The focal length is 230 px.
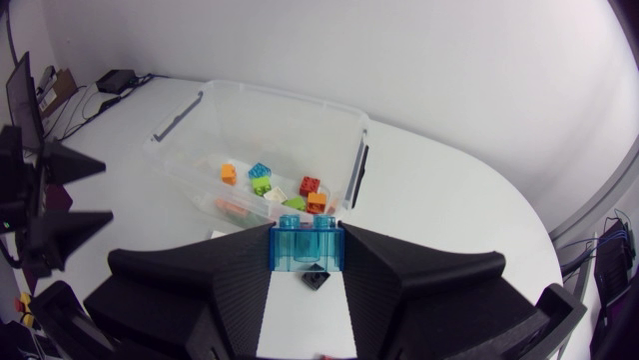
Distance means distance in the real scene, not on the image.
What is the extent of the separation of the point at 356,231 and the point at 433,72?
51.3 cm

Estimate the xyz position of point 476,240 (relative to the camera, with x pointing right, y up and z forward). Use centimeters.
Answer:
(35.6, -15.4, 37.3)

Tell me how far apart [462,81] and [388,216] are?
1.207 ft

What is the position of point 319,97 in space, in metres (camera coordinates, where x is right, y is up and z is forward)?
(0.026, 0.196, 0.609)

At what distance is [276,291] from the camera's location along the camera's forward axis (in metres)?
0.311

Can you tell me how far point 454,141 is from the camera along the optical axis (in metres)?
0.553

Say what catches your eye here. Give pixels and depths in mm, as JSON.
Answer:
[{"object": "blue brick", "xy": [306, 245], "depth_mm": 93}]

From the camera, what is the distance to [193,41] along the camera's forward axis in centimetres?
57.1

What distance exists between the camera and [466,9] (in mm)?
298

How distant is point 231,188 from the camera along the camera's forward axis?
21.8 cm

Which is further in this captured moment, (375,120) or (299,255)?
(375,120)

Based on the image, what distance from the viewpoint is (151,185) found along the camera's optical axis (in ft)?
1.342

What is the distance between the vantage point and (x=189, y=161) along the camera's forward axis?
34.9cm

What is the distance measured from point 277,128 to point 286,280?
0.247 m

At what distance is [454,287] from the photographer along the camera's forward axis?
0.038m

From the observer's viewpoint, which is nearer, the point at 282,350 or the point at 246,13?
the point at 282,350

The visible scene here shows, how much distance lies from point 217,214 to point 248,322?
33.0 centimetres

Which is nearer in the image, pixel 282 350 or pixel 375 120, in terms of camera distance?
pixel 282 350
